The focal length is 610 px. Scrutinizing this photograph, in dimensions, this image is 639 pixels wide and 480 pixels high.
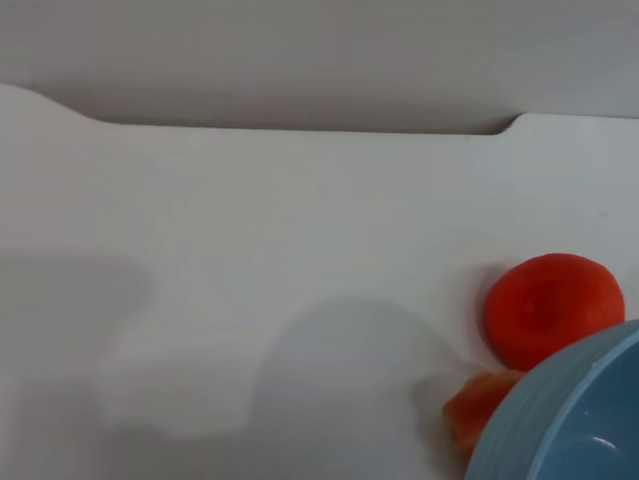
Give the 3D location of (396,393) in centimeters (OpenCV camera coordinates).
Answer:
(4.2, 8.4, 33.3)

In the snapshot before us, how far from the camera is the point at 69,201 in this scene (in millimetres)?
300

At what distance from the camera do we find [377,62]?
388mm

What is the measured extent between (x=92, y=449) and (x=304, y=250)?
5.99 inches

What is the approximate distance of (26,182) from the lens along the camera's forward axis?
29.4cm

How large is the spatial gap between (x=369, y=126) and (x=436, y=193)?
77 mm

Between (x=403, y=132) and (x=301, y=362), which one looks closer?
(x=301, y=362)

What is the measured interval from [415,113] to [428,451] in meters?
0.248

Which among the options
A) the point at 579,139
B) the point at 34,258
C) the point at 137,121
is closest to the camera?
the point at 34,258

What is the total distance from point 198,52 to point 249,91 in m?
0.051

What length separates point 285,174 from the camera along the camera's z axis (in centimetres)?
37.0

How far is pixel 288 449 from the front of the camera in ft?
0.955

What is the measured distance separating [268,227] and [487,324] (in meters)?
0.148

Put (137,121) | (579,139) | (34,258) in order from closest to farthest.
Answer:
(34,258) → (137,121) → (579,139)

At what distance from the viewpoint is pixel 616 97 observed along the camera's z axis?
53.8 cm

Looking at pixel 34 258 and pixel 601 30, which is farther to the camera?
pixel 601 30

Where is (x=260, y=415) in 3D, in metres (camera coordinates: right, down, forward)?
(-0.028, 0.084, 0.293)

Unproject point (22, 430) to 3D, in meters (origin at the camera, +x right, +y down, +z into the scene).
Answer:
(-0.119, 0.077, 0.245)

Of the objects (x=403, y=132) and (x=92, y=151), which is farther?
(x=403, y=132)

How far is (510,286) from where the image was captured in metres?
0.376

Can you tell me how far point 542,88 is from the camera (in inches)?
18.96

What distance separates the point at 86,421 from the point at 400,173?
25.3cm

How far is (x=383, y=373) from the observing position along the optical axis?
13.19 inches
